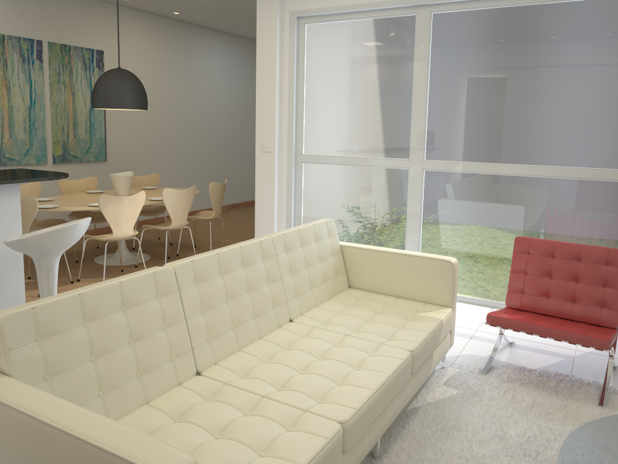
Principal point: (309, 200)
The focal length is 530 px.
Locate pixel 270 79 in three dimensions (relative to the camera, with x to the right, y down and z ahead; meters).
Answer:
(-0.39, -1.24, 5.48)

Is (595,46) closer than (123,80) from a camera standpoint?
Yes

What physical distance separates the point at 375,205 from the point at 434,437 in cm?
277

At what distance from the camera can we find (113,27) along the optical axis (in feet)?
24.3

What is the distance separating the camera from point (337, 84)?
17.3 feet

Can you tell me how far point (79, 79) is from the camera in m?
6.99

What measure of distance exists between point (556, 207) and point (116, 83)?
4497 millimetres

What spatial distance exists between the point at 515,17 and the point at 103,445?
4347 millimetres

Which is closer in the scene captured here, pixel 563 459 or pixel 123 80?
pixel 563 459

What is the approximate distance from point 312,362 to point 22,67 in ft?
18.4

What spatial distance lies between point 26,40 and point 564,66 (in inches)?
229

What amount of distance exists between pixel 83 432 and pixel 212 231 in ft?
21.6

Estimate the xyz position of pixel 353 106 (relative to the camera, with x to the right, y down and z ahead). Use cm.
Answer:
(44, -91, 522)

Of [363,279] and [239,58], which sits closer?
[363,279]

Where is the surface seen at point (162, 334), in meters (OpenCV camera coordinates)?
(-0.62, 0.56, 2.25)

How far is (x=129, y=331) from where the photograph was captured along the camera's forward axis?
2.11 meters

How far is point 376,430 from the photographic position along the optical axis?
2.33 metres

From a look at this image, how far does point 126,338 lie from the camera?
2099mm

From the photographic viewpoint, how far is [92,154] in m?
7.26

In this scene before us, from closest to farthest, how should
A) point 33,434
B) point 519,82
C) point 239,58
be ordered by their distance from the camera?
point 33,434, point 519,82, point 239,58

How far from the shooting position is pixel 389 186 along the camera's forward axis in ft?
16.8

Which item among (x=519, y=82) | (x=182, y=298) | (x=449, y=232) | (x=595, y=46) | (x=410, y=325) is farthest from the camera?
(x=449, y=232)

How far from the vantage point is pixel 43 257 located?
292cm
